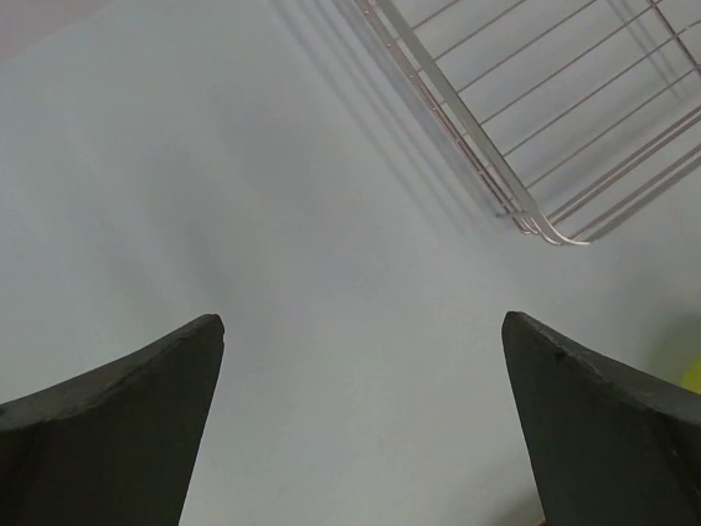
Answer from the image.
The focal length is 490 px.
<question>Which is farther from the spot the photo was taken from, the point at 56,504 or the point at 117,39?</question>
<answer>The point at 117,39.</answer>
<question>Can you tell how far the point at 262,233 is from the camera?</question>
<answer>0.367 metres.</answer>
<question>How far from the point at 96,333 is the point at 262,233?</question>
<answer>0.145 metres.</answer>
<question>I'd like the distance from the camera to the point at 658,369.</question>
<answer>0.364 metres.</answer>
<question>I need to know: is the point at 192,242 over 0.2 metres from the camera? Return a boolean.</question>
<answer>True</answer>
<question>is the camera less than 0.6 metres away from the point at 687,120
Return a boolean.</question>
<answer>True</answer>
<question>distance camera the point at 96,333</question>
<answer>0.362 metres.</answer>
